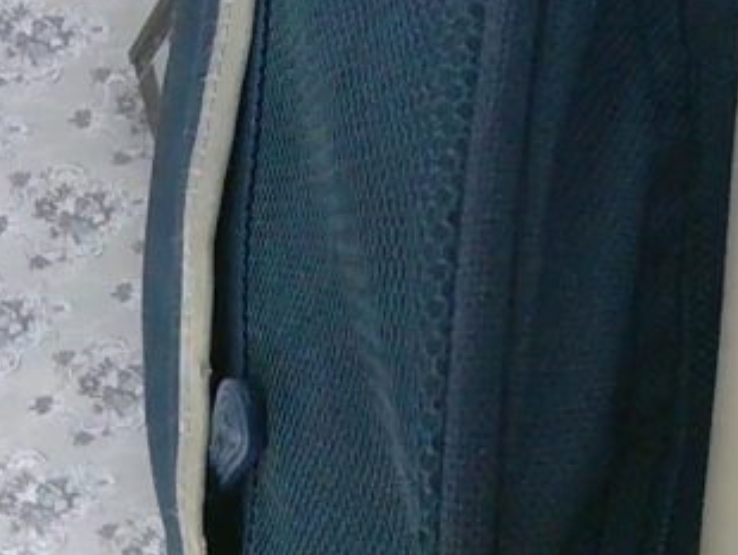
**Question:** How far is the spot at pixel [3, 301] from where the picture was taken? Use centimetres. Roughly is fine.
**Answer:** roughly 60 cm

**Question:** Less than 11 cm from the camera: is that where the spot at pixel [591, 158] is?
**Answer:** yep

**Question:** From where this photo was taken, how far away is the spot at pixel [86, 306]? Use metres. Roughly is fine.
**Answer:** roughly 0.62 m

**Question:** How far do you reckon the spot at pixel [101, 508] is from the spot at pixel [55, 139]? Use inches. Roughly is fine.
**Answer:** roughly 9 in

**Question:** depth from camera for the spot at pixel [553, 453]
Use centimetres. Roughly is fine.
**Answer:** roughly 8 cm

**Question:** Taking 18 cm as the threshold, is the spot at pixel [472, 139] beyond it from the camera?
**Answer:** nope

